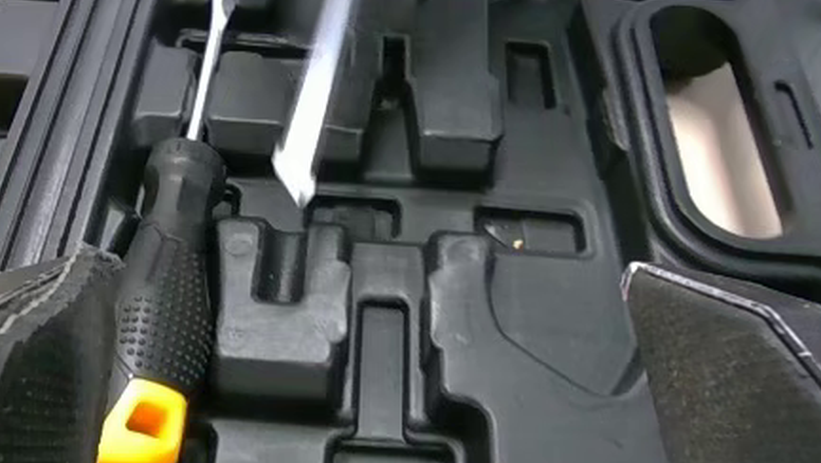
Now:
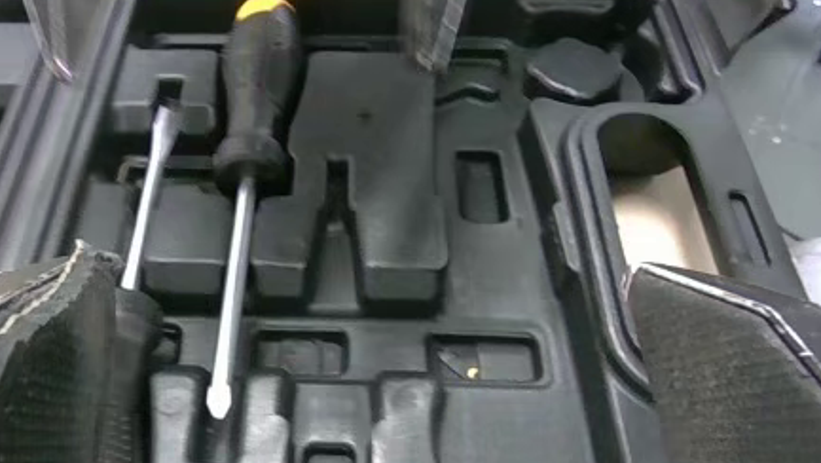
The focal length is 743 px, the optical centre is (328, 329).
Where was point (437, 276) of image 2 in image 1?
[490, 148]
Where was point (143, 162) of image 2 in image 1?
[200, 35]
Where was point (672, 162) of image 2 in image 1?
[717, 57]
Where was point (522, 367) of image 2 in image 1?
[565, 241]
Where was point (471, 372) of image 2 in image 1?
[516, 244]
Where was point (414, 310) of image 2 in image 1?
[465, 182]
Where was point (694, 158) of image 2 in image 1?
[742, 50]
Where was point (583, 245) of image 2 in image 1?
[632, 125]
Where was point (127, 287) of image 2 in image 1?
[191, 138]
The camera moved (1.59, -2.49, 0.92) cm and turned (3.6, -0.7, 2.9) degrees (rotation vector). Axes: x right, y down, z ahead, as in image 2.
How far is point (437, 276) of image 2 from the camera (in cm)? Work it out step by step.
Same point in image 1: (490, 148)
Lens distortion: small
Without the rotation = (490, 148) rotated by (-3.6, 0.7, -2.9) degrees = (489, 188)
Disparity in y = 188 - 276 = -88 px
Pixels from centre = 188 - 329 = -141 px
Depth = (focal length * move down - pixels from centre * move ahead) / disparity = (743 * (-2.49) - (-141) * 0.92) / (-88) = (-1850.07 - (-129.72)) / (-88) = -1720.35 / (-88) = 19.5 cm
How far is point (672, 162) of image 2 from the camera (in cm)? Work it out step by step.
Same point in image 1: (717, 57)
Lens distortion: small
Without the rotation = (717, 57) rotated by (-3.6, 0.7, -2.9) degrees = (707, 88)
Disparity in y = 88 - 162 = -74 px
Pixels from centre = 88 - 329 = -241 px
Depth = (focal length * move down - pixels from centre * move ahead) / disparity = (743 * (-2.49) - (-241) * 0.92) / (-74) = (-1850.07 - (-221.72)) / (-74) = -1628.35 / (-74) = 22.0 cm
